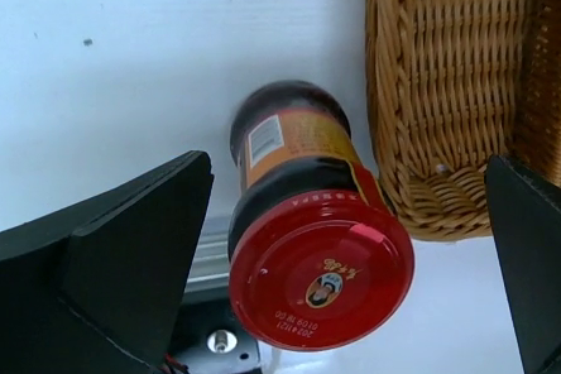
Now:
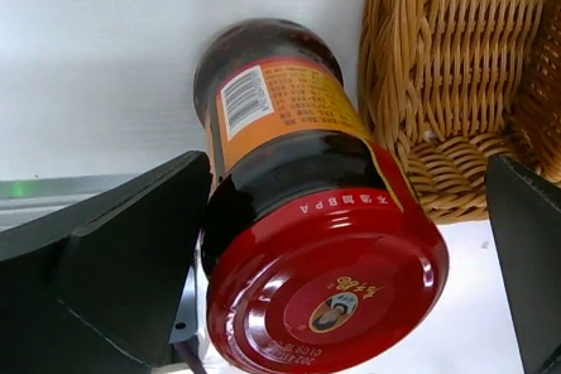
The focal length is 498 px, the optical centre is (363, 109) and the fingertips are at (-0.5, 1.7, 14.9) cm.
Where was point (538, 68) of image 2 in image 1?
[528, 99]
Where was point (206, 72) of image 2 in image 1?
[239, 123]
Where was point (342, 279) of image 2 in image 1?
[327, 260]
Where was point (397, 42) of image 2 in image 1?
[380, 90]
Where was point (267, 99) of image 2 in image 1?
[280, 137]
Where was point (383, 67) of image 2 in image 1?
[377, 112]
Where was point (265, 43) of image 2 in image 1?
[283, 98]
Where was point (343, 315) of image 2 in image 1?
[332, 293]
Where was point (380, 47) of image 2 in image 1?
[375, 97]
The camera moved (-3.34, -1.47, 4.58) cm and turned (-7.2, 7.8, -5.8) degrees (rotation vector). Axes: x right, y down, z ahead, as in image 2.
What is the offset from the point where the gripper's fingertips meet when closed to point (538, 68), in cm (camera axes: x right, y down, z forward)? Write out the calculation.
Match in image 1: (528, 99)
Lens distortion: small
With the camera's turn undone = (528, 99) rotated by (7.2, -7.8, 5.8) degrees = (460, 50)
Shift in x = 460 − 538 = -78 px
Pixels from centre = 460 − 363 = 97 px
Depth = (focal length × move right − pixels from centre × move ahead) / shift = (498 × (-3.34) − 97 × 4.58) / (-78) = (-1663.32 − 444.26) / (-78) = -2107.58 / (-78) = 27.0 cm
Right of the camera = (x − centre x) × depth / focal length = (538 − 363) × 27.0 / 498 = 9.5 cm
Down from the camera = (y − centre y) × depth / focal length = (68 − 109) × 27.0 / 498 = -2.2 cm
Offset = (right, down, depth) − fingertips = (9.5, -2.2, 27.0) − (-0.5, 1.7, 14.9) = (10.0, -3.9, 12.1) cm
Would closing now pinch that exact spot? no
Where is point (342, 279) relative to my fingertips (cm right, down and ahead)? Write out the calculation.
Match in image 1: (327, 260)
Lens distortion: small
With the camera's turn undone = (327, 260) rotated by (7.2, -7.8, 5.8) degrees = (248, 189)
Shift in x = 248 − 342 = -94 px
Pixels from centre = 248 − 363 = -115 px
Depth = (focal length × move right − pixels from centre × move ahead) / shift = (498 × (-3.34) − (-115) × 4.58) / (-94) = (-1663.32 − (-526.7)) / (-94) = -1136.62 / (-94) = 12.1 cm
Right of the camera = (x − centre x) × depth / focal length = (342 − 363) × 12.1 / 498 = -0.5 cm
Down from the camera = (y − centre y) × depth / focal length = (279 − 109) × 12.1 / 498 = 4.1 cm
Offset = (right, down, depth) − fingertips = (-0.5, 4.1, 12.1) − (-0.5, 1.7, 14.9) = (0.0, 2.4, -2.8) cm
Would closing now pinch that exact spot? maybe
